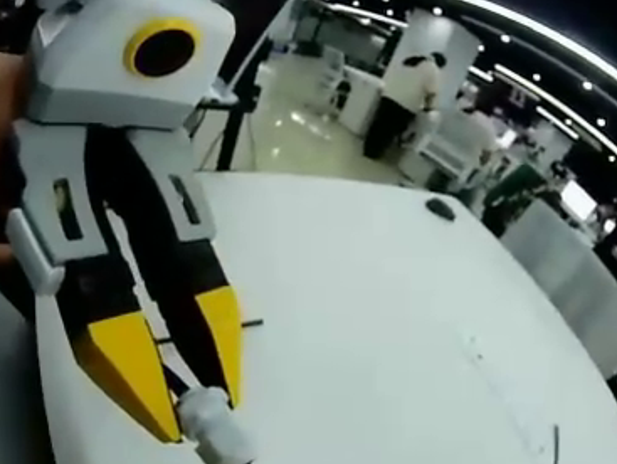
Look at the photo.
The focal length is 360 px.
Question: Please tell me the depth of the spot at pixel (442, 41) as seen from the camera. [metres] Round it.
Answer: Roughly 4.85 metres from the viewpoint.

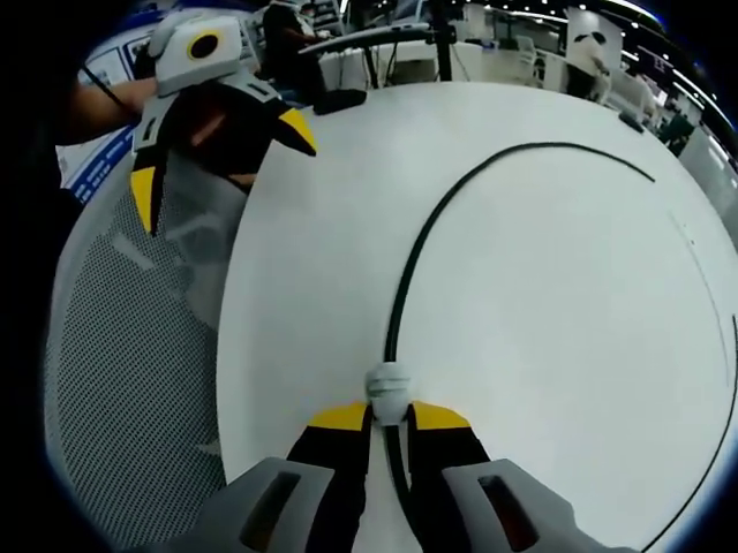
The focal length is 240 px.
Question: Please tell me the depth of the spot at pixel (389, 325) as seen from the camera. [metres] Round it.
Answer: Roughly 0.15 metres from the viewpoint.

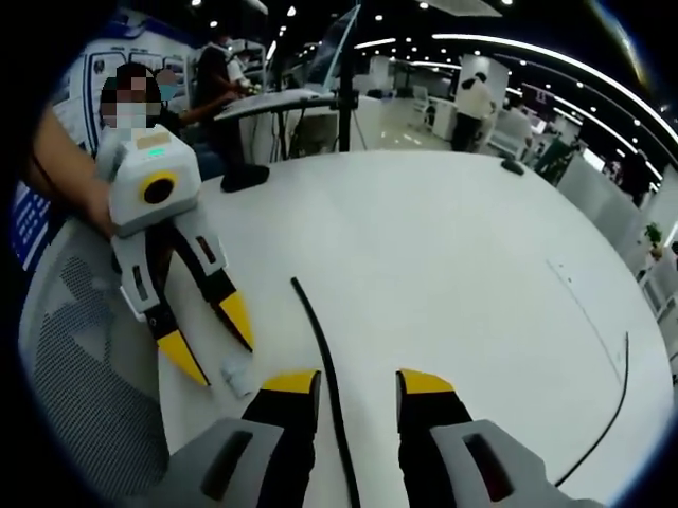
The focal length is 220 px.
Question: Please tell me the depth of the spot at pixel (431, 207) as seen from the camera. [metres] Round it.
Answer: Roughly 0.35 metres from the viewpoint.

